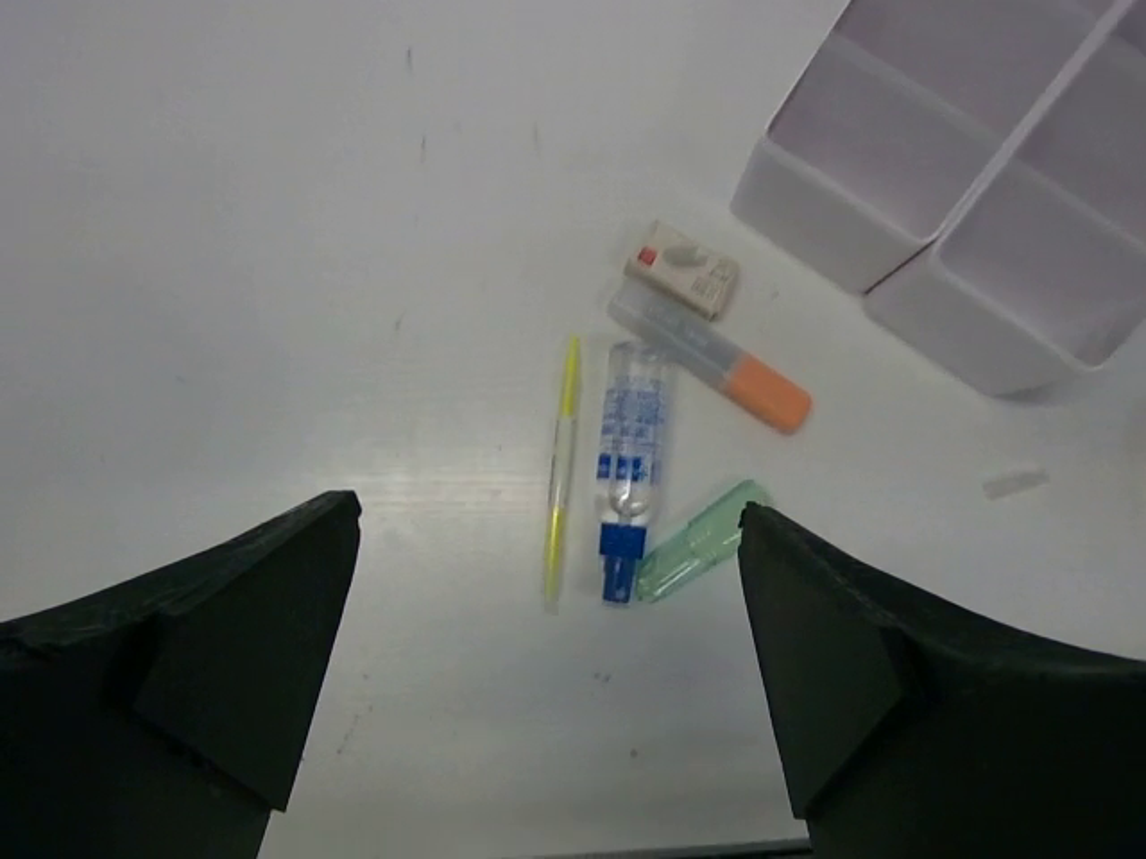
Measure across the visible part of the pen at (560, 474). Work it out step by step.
Actual size ≈ 14.1 cm
Edges: (547, 607), (575, 336)
Apparent size = √((575 - 547)² + (607 - 336)²) = 272 px
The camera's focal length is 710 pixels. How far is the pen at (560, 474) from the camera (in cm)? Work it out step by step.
Distance = focal length × actual size / apparent size = 710 × 14.1 / 272 = 36.8 cm
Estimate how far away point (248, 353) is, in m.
0.37
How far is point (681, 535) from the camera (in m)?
0.35
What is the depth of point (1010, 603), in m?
0.36
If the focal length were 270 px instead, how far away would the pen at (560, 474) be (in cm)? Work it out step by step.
Distance = focal length × actual size / apparent size = 270 × 14.1 / 272 = 14.0 cm
